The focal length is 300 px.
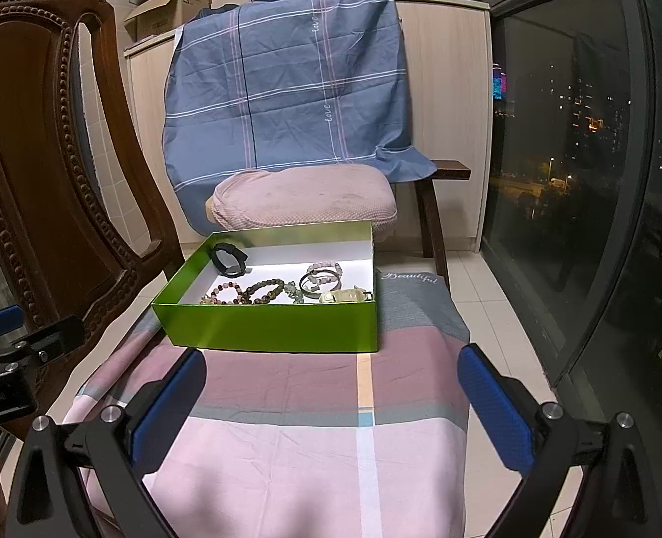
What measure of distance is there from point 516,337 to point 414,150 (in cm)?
74.6

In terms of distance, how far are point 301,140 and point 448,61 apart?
0.644 meters

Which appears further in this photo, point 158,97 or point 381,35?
point 158,97

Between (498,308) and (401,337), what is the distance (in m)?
0.825

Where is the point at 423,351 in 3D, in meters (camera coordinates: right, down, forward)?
(0.102, 0.091, 0.314)

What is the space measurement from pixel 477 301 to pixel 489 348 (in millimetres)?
234

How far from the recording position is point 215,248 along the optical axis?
48.2 centimetres

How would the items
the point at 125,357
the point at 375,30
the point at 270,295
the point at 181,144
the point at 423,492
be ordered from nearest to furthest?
the point at 423,492, the point at 125,357, the point at 270,295, the point at 375,30, the point at 181,144

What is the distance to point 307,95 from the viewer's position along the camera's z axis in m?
0.964

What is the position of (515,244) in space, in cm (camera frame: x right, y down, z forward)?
(69.1, -9.0, 98.4)

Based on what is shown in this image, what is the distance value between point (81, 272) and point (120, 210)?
3.523 feet

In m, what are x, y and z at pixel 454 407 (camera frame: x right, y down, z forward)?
(0.120, 0.136, 0.257)

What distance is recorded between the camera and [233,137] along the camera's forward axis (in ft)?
3.294

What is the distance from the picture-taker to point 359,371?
308 mm

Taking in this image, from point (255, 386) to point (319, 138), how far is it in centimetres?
94.7

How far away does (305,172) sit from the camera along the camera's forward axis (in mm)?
732

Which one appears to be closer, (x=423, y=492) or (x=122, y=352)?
(x=423, y=492)

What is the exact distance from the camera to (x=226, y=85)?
93.5 cm

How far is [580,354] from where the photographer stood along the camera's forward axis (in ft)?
1.822

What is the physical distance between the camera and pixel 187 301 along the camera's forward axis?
412 mm

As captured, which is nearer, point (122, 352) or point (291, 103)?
point (122, 352)

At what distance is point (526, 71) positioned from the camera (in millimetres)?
698

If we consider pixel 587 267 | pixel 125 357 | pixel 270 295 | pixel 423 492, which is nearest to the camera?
pixel 423 492
